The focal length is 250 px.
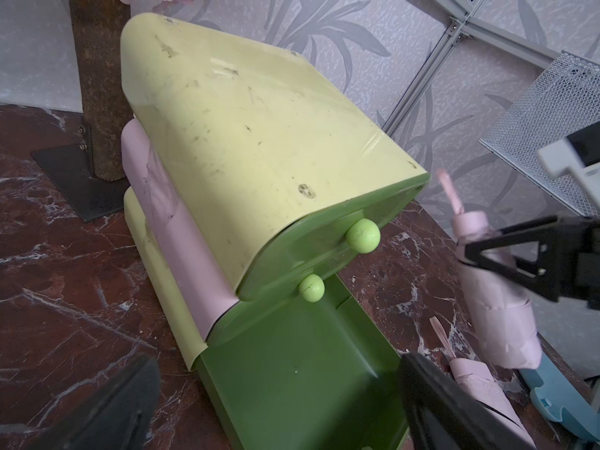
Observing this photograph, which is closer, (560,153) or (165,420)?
(165,420)

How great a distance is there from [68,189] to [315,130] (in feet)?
1.11

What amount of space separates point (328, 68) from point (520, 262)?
54.5 cm

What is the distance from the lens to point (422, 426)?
0.281ft

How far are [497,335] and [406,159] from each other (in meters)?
0.22

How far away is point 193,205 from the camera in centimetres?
14.7

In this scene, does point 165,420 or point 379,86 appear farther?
point 379,86

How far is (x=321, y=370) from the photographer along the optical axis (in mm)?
306

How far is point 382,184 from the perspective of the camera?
171mm

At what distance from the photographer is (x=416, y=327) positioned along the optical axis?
429 millimetres

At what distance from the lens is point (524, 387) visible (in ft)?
1.48

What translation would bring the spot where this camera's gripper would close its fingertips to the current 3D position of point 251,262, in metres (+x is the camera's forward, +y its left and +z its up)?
(0.022, 0.014, 0.033)

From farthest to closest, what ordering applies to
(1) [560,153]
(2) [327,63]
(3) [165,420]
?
(2) [327,63], (1) [560,153], (3) [165,420]

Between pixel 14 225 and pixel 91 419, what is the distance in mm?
330

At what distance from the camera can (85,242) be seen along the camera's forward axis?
0.905 feet

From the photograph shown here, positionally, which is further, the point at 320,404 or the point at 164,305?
the point at 320,404

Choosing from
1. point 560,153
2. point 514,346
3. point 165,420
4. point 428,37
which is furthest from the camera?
point 428,37

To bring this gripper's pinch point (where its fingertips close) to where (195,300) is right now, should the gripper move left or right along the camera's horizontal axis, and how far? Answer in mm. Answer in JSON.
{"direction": "left", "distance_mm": 65}

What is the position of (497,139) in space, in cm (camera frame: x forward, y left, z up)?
(60.3, -43.6, 17.9)

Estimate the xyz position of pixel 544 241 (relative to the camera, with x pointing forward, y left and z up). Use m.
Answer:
(0.251, -0.221, -0.014)

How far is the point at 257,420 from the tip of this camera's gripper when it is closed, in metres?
0.20

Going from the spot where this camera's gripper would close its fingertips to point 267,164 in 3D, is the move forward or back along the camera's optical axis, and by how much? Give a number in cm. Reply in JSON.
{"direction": "forward", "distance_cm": 3.1}

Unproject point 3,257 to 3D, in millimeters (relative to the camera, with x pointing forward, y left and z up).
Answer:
(229, 302, -31)

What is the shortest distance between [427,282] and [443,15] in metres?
0.65

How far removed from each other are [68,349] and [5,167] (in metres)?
0.25

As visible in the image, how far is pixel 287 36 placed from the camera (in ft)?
1.74

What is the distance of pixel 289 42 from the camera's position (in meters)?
0.54
